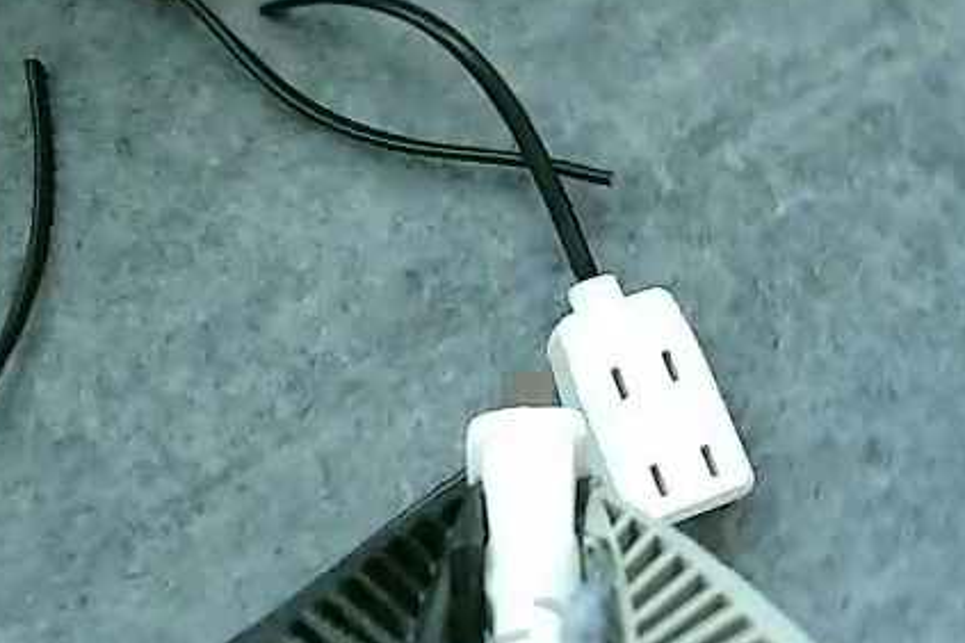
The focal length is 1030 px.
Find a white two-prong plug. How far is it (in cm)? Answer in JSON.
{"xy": [525, 612], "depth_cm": 12.4}
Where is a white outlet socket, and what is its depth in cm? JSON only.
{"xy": [649, 397], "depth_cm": 23.4}
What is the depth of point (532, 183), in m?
0.27
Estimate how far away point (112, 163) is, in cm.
29.6
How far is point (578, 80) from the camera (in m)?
0.27
